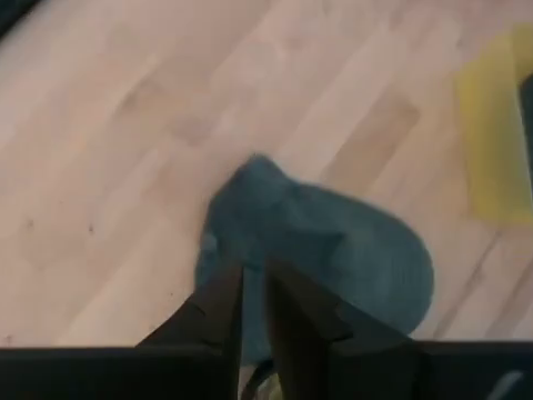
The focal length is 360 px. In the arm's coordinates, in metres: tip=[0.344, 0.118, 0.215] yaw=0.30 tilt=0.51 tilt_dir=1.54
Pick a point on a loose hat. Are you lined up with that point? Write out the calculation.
Loose hat: pixel (322, 250)
Going straight down, the gripper lands at: (183, 255)
Error right in the picture ≈ 0.106 m
Error up in the picture ≈ 0.004 m
Picture right, in the arm's axes = (cos(yaw), sin(yaw)) = (cos(0.30), sin(0.30)) = (0.955, 0.296)
Picture up, in the arm's axes = (-sin(yaw), cos(yaw)) = (-0.296, 0.955)
Move = error right * picture right + error up * picture up = 0.106 * (0.955, 0.296) + 0.004 * (-0.296, 0.955) = (0.100, 0.035) m
New position = tip + move = (0.344, 0.118) + (0.100, 0.035) = (0.444, 0.153) m
Distance to move = sqrt(0.100^2 + 0.035^2) = 0.106 m
Lined up (within 0.02 m)? 0.106 >= 0.02, so no
